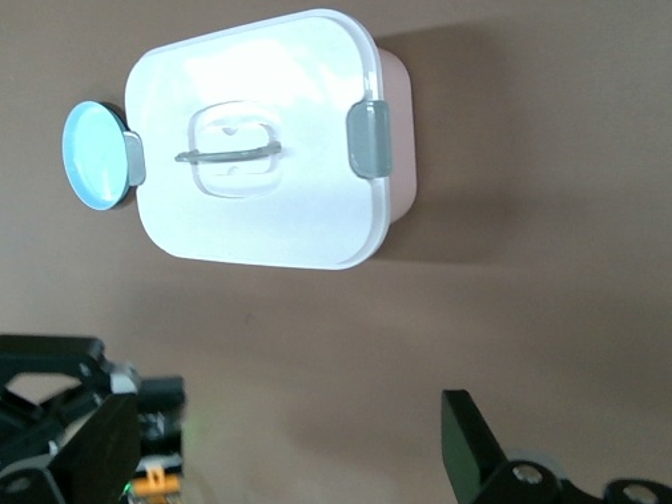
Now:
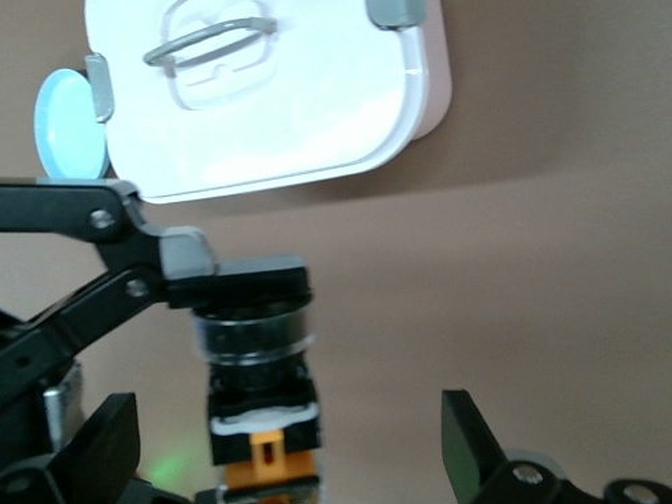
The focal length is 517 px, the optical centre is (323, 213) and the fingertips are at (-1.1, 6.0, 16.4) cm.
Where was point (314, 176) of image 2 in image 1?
[302, 265]
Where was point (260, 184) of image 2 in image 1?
[260, 261]
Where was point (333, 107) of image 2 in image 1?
[319, 220]
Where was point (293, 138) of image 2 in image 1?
[288, 236]
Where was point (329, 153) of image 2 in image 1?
[314, 253]
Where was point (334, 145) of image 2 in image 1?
[318, 248]
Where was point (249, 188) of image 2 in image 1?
[251, 262]
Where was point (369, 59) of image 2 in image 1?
[348, 194]
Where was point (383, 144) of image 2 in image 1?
[354, 255]
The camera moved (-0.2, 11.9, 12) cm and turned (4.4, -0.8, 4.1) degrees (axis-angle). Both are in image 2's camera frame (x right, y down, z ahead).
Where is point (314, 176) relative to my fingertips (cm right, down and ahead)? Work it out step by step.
In image 1: (302, 265)
Lens distortion: small
Without the rotation = (302, 265) rotated by (-4.4, 0.8, -4.1) degrees = (314, 307)
Disparity in y = 307 − 176 = 131 px
Pixels from centre = 307 − 213 = 94 px
Depth = (focal length × move down − pixels from centre × move ahead) / disparity = (517 × 11.9 − 94 × 12) / 131 = (6152.3 − 1128) / 131 = 5024.3 / 131 = 38.4 cm
Right of the camera = (x − centre x) × depth / focal length = (314 − 323) × 38.4 / 517 = -0.7 cm
Down from the camera = (y − centre y) × depth / focal length = (176 − 213) × 38.4 / 517 = -2.7 cm
From the fingertips = (right, down, depth) − fingertips = (-0.7, -2.7, 38.4) − (-1.1, 6.0, 16.4) = (0.4, -8.7, 22.0) cm
Between the fingers? no
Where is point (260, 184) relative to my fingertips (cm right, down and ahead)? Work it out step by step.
In image 1: (260, 261)
Lens distortion: small
Without the rotation = (260, 261) rotated by (-4.4, 0.8, -4.1) degrees = (272, 305)
Disparity in y = 305 − 184 = 121 px
Pixels from centre = 305 − 213 = 92 px
Depth = (focal length × move down − pixels from centre × move ahead) / disparity = (517 × 11.9 − 92 × 12) / 121 = (6152.3 − 1104) / 121 = 5048.3 / 121 = 41.7 cm
Right of the camera = (x − centre x) × depth / focal length = (260 − 323) × 41.7 / 517 = -5.1 cm
Down from the camera = (y − centre y) × depth / focal length = (184 − 213) × 41.7 / 517 = -2.3 cm
From the fingertips = (right, down, depth) − fingertips = (-5.1, -2.3, 41.7) − (-1.1, 6.0, 16.4) = (-4.0, -8.3, 25.3) cm
Between the fingers? no
